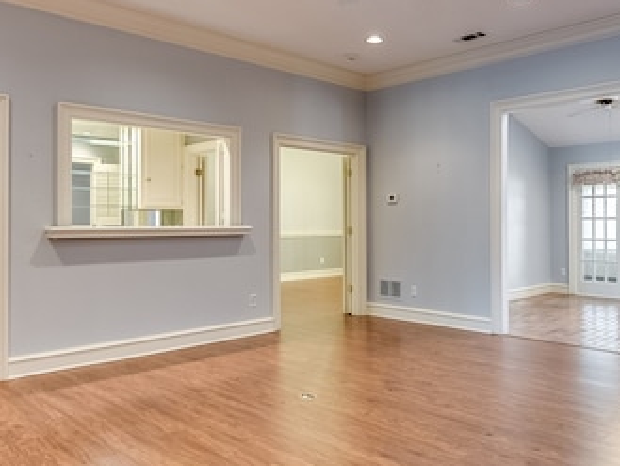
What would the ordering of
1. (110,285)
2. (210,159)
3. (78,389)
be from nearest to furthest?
1. (78,389)
2. (110,285)
3. (210,159)

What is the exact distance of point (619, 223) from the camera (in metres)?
8.18

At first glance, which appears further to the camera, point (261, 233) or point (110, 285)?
point (261, 233)

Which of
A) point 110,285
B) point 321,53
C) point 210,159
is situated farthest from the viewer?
point 210,159

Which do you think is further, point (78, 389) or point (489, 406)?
point (78, 389)

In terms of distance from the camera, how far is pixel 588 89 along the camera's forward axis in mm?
4838

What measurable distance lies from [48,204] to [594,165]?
25.4ft

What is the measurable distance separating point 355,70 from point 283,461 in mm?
4946

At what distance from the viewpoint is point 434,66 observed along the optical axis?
6.07 m

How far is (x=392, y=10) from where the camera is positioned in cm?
457

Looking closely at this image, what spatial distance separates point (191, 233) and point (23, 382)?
1.80 meters

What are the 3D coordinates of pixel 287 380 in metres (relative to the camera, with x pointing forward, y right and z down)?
(4.21, -0.15, 1.10)

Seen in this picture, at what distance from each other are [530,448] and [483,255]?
124 inches

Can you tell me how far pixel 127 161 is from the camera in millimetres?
7228

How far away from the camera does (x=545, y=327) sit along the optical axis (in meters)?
6.02

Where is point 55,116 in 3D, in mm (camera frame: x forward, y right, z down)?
(4573, -2022, -952)

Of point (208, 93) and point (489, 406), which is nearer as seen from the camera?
point (489, 406)

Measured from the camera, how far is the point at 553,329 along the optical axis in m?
5.89

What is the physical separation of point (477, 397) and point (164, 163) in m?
5.23

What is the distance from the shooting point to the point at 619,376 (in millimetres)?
4016

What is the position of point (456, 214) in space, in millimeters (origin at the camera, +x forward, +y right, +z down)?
(5996, 1665, -217)

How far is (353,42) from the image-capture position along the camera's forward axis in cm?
548

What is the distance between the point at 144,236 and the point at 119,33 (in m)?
1.80
